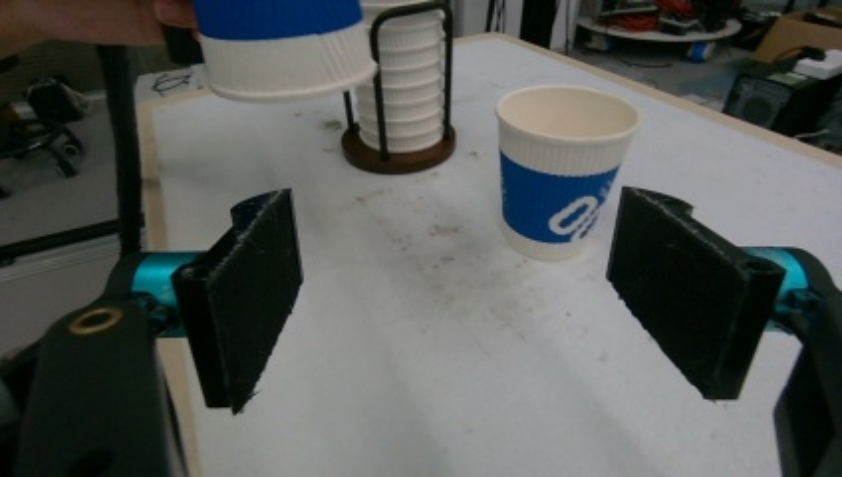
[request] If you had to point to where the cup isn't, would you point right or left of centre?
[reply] left
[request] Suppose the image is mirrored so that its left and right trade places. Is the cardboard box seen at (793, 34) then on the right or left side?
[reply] left
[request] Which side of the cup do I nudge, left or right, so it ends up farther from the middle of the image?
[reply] left
